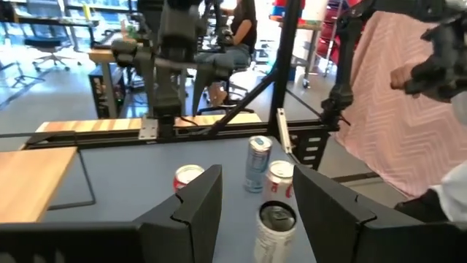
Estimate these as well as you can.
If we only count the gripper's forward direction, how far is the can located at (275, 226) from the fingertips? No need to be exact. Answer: 6in
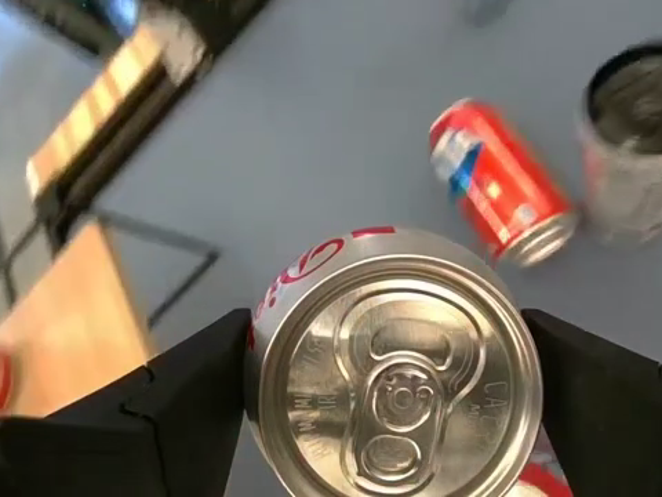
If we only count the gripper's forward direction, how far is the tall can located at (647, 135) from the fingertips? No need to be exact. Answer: 4in
